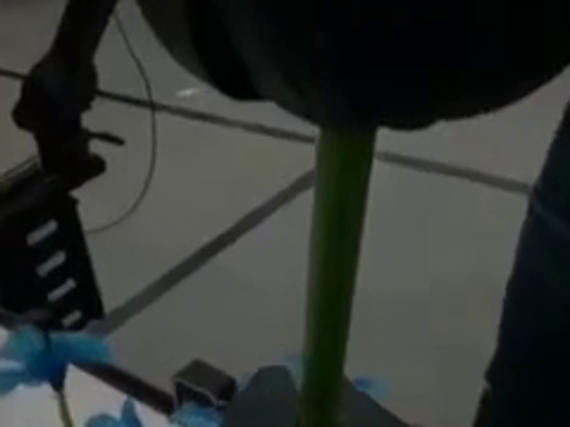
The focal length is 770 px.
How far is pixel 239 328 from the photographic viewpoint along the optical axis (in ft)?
6.508

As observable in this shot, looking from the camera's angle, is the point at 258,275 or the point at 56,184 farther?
the point at 258,275

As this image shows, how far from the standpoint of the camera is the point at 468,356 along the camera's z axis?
183.4cm

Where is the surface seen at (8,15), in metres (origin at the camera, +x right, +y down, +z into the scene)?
(-1.723, -1.223, 4.804)

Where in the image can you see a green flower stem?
(332, 268)

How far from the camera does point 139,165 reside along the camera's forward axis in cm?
290.7

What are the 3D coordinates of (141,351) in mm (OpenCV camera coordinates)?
(-368, 355, 1941)

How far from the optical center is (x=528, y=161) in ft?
8.597

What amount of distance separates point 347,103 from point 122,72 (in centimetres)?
385.9

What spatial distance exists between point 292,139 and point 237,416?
2875mm

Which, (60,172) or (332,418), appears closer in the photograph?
(332,418)

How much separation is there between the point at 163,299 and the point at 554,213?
1470mm

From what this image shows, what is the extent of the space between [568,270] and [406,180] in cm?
179.2

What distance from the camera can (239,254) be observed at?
90.29 inches

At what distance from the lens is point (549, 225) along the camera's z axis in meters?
0.821

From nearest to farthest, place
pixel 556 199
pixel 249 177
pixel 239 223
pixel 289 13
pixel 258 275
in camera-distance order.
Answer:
1. pixel 289 13
2. pixel 556 199
3. pixel 258 275
4. pixel 239 223
5. pixel 249 177

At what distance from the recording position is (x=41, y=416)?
2.039 ft

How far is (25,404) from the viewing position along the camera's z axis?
638mm
